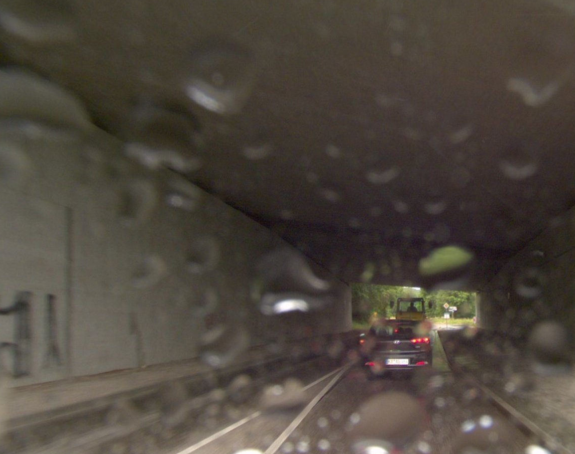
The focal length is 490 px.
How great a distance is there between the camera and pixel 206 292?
1934cm

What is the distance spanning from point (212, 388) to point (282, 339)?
672 inches

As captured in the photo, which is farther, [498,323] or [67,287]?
[498,323]

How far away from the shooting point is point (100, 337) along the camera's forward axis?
44.1 ft

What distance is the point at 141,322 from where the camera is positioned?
1520 cm

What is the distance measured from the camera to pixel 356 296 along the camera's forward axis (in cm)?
5884

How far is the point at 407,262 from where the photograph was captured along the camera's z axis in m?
37.7

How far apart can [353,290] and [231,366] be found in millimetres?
41773

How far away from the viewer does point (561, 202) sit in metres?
18.8

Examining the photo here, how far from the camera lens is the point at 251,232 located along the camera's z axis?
2428 centimetres

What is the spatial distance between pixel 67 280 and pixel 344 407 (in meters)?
7.73

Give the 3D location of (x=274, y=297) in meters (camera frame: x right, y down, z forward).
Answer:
(-0.53, 3.82, 26.91)

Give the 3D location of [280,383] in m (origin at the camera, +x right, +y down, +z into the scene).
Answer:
(-0.14, 3.55, 11.09)

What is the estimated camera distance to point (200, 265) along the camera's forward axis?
19.0 meters

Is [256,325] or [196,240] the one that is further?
[256,325]

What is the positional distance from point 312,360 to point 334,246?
1654 cm

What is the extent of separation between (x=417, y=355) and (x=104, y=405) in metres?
6.26

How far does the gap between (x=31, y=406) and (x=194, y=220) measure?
429 inches

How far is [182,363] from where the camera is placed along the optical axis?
15811 mm

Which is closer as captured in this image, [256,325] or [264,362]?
[264,362]

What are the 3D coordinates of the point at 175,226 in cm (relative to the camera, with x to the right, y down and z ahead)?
(-354, 9, 1765)

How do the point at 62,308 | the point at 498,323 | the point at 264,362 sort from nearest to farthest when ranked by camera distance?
the point at 62,308, the point at 264,362, the point at 498,323

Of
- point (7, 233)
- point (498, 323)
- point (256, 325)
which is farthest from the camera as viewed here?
point (498, 323)
